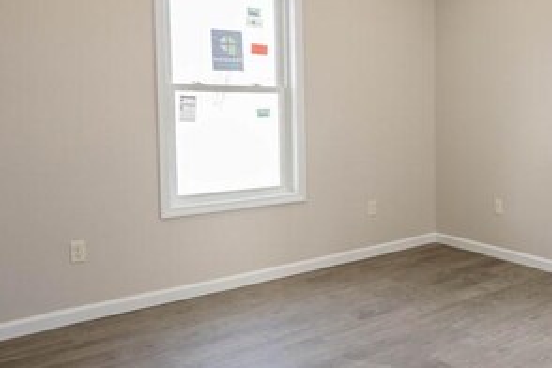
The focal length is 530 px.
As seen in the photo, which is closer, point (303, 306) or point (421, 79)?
point (303, 306)

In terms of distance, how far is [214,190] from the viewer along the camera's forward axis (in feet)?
12.8

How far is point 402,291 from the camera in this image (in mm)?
3538

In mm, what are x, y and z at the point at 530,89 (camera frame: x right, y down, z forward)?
(1951, -725, 3694)

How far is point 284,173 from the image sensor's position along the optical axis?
4141 mm

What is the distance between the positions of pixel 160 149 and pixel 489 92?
255 centimetres

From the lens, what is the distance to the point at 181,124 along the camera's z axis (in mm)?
3754

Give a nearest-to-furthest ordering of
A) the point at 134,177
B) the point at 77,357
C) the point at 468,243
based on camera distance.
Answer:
the point at 77,357 → the point at 134,177 → the point at 468,243

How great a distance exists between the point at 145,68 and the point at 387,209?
223 cm

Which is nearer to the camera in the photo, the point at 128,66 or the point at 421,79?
the point at 128,66

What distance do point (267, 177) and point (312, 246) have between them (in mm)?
645

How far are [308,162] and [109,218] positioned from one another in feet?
4.60

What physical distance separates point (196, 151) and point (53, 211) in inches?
35.5

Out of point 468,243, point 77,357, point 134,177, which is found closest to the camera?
point 77,357

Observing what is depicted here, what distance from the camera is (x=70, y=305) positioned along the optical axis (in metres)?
3.47

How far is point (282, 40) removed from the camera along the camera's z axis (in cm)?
400

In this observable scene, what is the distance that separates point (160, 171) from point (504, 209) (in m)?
2.60

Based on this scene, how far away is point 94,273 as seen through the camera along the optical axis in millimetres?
3511

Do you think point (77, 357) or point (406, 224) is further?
point (406, 224)

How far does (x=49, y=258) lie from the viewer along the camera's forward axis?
3.39 metres

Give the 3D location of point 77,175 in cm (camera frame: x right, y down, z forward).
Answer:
(-108, -7, 341)

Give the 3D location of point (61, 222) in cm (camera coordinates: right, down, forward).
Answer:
(-115, 20, 340)

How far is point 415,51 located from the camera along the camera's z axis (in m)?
4.49
